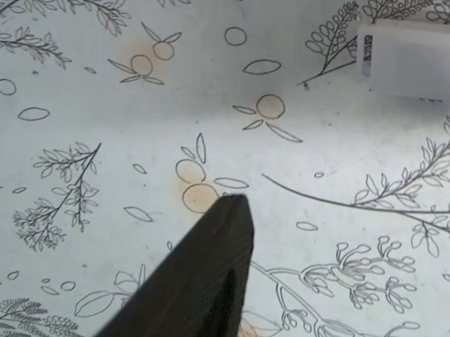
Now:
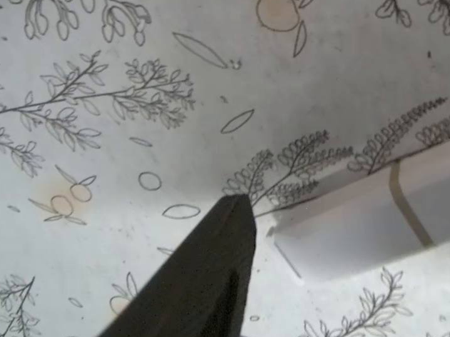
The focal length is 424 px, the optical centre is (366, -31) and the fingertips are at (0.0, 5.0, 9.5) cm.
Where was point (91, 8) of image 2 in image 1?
out of view
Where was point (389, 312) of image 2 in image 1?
[447, 160]
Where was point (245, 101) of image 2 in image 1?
out of view
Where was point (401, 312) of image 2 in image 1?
out of view
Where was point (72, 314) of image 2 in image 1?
[135, 182]
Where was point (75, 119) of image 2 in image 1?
out of view
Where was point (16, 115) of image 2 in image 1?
out of view
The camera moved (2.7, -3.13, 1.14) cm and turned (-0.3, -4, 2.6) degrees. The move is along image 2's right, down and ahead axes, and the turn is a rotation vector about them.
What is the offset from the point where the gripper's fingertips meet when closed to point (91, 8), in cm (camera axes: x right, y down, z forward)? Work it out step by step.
Same point in image 1: out of view, so can't triangulate
Depth ≈ 9.2 cm
Right of the camera = (x - centre x) · depth / focal length = (91 - 366) · 9.2 / 424 = -6.0 cm
Down from the camera = (y - centre y) · depth / focal length = (8 - (-31)) · 9.2 / 424 = 0.8 cm
From the fingertips = (right, down, depth) - fingertips = (-6.0, 0.8, 9.2) - (0.0, 5.0, 9.5) = (-6.0, -4.2, -0.3) cm
Between the fingers? no
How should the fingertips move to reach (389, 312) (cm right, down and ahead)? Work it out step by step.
Same point in image 1: (447, 160)
Lens distortion: small
Corrected for the turn = (447, 160) rotated by (0.3, 4, -2.6) degrees = (487, 156)
Parallax in y = 156 - 312 = -156 px
Pixels from centre = 156 - (-31) = 187 px
Depth = (focal length · move down - pixels from centre · move ahead) / parallax = (424 · (-3.13) - 187 · 1.14) / (-156) = (-1327.12 - 213.18) / (-156) = -1540.3 / (-156) = 9.9 cm
Right of the camera ≈ 0.5 cm
Down from the camera ≈ 7.5 cm
From the fingertips = (right, down, depth) - fingertips = (0.5, 7.5, 9.9) - (0.0, 5.0, 9.5) = (0.5, 2.5, 0.4) cm
Between the fingers? no
